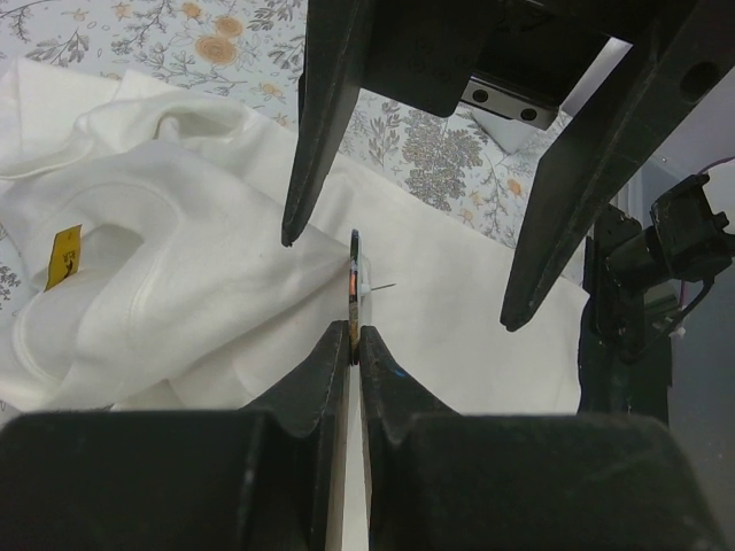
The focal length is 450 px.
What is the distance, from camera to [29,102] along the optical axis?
0.357 m

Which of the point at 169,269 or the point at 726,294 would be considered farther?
the point at 726,294

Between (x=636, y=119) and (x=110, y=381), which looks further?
(x=110, y=381)

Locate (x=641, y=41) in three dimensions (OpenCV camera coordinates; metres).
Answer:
(0.077, -0.064, 0.121)

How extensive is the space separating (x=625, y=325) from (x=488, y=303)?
0.178 metres

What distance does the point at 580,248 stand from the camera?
0.537m

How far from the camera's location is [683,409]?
1.612 feet

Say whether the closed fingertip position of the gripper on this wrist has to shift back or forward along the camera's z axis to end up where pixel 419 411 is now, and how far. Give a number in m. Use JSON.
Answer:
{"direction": "back", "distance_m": 0.071}

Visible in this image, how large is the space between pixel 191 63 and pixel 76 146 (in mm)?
158

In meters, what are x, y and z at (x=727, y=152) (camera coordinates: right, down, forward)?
(0.565, -0.195, 0.681)

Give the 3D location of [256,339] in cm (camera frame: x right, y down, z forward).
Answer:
(-4.5, 2.6, 20.0)

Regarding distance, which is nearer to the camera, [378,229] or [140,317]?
[140,317]

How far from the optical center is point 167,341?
19.9 centimetres

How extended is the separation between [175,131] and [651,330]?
53.7 cm

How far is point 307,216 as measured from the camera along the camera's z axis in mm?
144

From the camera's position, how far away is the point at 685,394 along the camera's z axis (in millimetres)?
502

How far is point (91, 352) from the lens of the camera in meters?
0.196

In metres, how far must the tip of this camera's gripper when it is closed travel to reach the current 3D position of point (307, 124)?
0.067

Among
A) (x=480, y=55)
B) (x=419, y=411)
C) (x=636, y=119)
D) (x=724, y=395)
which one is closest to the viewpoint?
(x=419, y=411)

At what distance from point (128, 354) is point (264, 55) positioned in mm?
386

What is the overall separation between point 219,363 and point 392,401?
0.147 metres

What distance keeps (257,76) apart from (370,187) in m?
0.165

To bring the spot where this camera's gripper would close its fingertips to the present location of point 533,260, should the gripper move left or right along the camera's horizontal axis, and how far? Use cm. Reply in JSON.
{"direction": "right", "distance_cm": 5.6}

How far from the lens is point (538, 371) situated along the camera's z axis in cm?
42.7

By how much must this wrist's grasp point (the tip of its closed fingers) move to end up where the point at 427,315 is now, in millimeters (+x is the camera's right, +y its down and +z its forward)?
(65, 14, 263)

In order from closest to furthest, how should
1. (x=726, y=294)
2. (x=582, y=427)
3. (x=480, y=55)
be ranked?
(x=582, y=427)
(x=480, y=55)
(x=726, y=294)

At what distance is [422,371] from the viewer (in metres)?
0.387
